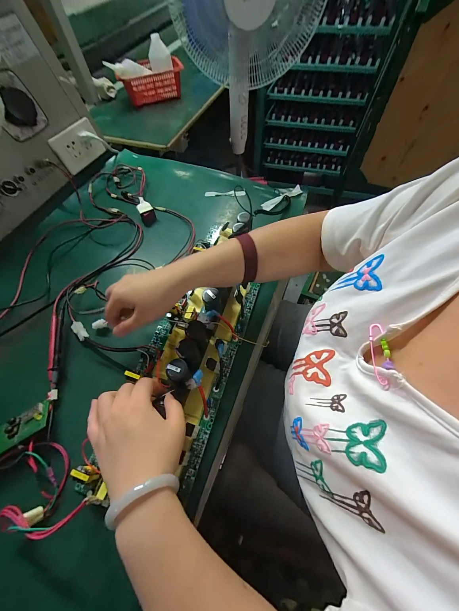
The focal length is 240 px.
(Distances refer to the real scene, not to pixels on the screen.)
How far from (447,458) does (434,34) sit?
868 mm

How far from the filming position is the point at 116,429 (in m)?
0.242

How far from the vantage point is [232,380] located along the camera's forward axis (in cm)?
36.6

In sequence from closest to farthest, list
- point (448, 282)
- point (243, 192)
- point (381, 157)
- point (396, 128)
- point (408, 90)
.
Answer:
point (448, 282)
point (243, 192)
point (408, 90)
point (396, 128)
point (381, 157)

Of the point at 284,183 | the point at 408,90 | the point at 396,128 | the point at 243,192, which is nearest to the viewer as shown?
the point at 243,192

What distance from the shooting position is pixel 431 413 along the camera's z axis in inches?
6.22

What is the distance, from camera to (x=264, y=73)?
0.641m

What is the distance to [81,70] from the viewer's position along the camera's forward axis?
27.97 inches

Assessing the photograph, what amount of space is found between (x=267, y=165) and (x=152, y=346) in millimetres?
1302

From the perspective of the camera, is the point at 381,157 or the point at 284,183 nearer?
the point at 381,157

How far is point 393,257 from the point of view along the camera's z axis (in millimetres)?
239

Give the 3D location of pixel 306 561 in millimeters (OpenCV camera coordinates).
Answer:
(220, 729, 682)

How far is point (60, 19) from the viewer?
624mm

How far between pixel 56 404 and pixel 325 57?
4.590 ft

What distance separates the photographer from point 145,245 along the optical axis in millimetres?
499

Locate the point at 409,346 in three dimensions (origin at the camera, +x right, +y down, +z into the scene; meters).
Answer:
(0.150, 0.035, 0.200)

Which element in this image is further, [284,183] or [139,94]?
[284,183]

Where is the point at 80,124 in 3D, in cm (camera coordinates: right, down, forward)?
(-33.3, -40.5, 53.6)

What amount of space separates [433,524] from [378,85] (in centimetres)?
100.8

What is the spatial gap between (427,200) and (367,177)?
83.0cm

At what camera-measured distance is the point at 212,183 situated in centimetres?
56.3

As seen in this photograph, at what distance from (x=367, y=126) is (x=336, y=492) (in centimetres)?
100.4

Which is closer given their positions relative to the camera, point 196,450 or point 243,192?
point 196,450
